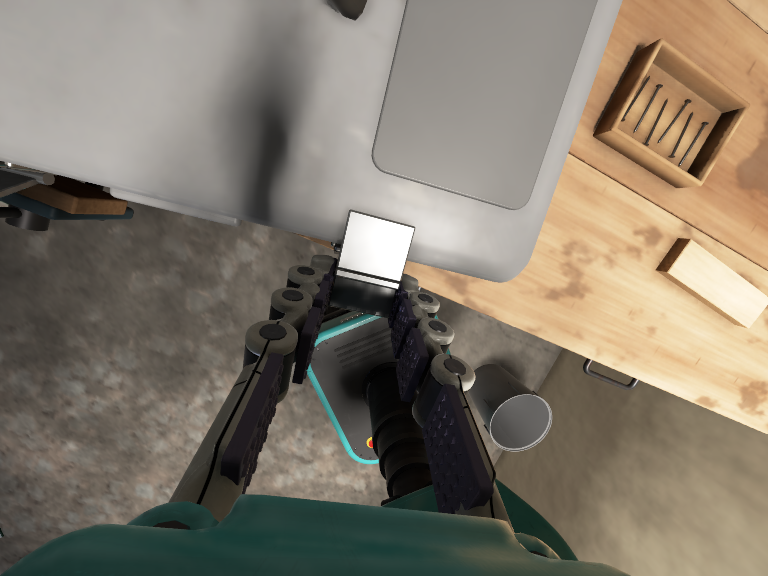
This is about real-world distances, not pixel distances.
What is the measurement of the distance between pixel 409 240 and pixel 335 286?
42 mm

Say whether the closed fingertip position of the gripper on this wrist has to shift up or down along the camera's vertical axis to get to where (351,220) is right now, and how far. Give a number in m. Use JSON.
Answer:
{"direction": "up", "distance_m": 0.036}

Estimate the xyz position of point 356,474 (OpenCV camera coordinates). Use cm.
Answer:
(-12.7, 86.3, 137.3)

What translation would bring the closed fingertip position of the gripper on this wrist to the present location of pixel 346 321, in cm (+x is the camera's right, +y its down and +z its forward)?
(-11.1, 10.3, 81.4)

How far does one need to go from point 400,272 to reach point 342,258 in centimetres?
2.8

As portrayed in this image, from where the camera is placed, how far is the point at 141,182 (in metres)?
0.13

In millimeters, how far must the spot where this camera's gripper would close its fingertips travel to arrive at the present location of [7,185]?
219

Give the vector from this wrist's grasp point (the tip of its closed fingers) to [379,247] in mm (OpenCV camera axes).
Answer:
(9, -25, -10)

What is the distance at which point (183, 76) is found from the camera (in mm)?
119

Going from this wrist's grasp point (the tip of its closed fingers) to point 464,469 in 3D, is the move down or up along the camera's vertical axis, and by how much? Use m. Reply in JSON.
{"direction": "down", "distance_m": 0.037}

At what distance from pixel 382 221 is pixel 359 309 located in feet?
0.15

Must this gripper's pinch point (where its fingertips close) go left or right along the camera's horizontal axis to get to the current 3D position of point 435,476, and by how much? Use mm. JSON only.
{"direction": "right", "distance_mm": 26}

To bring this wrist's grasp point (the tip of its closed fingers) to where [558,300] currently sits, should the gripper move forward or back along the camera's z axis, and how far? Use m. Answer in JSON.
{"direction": "forward", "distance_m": 0.215}

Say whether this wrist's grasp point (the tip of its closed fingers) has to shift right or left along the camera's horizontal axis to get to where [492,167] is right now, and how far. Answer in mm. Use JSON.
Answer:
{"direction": "right", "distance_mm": 62}

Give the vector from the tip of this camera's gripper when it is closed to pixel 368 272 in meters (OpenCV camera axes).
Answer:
(0.004, -0.013, -0.008)

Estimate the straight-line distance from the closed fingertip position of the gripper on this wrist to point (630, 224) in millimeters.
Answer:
373

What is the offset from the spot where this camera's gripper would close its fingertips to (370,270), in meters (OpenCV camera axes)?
(0.005, -0.014, -0.008)

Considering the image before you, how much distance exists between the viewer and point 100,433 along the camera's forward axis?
1186 millimetres

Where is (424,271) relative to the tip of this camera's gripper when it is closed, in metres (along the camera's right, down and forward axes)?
(0.057, -0.024, 0.186)

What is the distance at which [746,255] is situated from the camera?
1.248 feet
